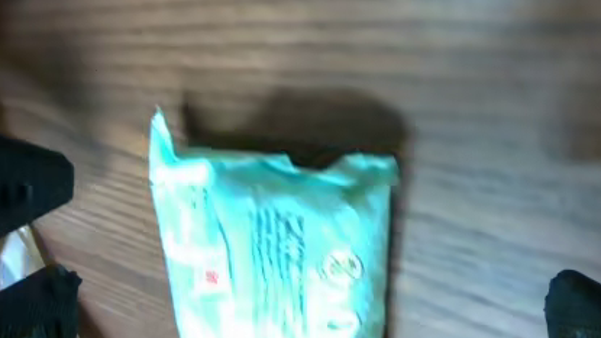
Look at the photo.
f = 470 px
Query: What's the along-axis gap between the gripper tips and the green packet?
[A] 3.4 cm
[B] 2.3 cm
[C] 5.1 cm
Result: A
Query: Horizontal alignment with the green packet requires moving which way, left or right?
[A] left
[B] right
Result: A
